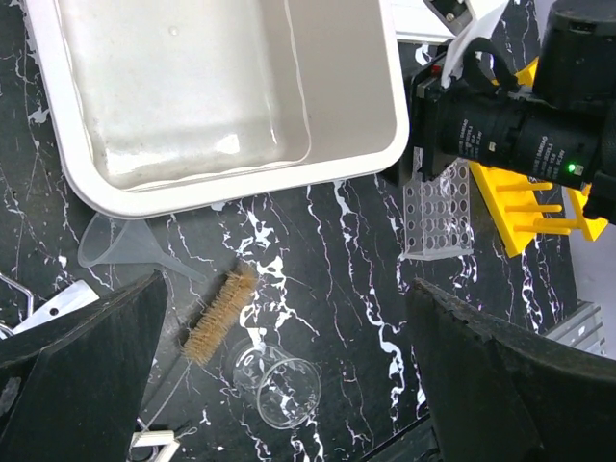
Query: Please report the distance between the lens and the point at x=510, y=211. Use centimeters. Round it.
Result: 56
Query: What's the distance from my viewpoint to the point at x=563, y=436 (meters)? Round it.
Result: 0.07
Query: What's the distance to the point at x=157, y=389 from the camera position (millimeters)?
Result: 346
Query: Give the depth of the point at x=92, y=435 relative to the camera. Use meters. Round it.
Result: 0.09
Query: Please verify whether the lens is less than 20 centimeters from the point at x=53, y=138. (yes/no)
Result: no
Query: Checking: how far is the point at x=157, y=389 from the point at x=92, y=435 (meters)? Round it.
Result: 0.28
